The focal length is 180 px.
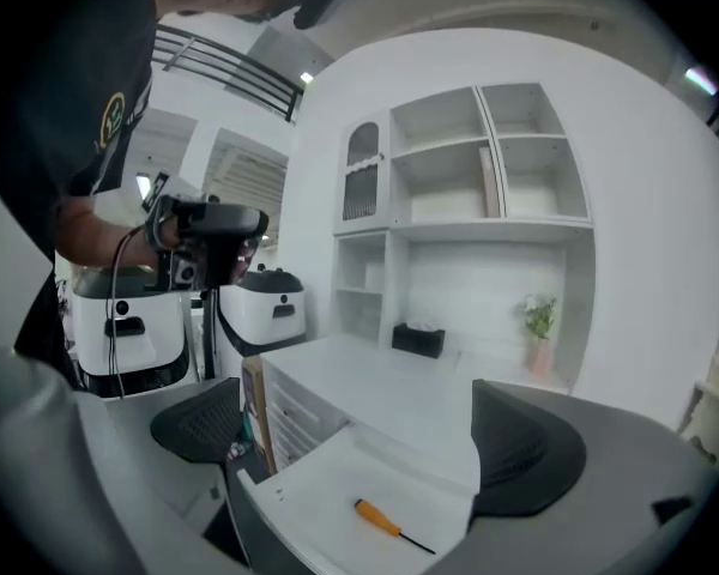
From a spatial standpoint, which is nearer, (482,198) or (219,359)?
(482,198)

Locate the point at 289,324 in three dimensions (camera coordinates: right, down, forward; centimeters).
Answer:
(-43.2, 22.5, 105.8)

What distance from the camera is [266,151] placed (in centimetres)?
150.2

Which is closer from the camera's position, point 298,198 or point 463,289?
point 463,289

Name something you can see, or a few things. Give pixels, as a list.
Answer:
- drawer (313,482)
- screwdriver (390,524)

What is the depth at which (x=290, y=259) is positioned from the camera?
1509mm

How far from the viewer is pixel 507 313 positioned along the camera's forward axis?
0.64 m

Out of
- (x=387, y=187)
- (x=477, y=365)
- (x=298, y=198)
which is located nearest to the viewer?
(x=477, y=365)

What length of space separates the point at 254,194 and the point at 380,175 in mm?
2958

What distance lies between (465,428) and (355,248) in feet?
2.87

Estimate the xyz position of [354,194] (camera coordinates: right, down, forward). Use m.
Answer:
(-0.023, -0.433, 0.795)

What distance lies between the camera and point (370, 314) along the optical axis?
1.01 meters

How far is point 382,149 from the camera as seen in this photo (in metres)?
0.70

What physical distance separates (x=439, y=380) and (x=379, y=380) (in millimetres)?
189

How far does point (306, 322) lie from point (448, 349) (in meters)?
1.00

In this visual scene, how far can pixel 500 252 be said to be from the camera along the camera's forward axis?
0.66m

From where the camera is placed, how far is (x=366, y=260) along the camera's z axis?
3.431 ft

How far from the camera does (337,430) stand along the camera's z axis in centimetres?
36.9
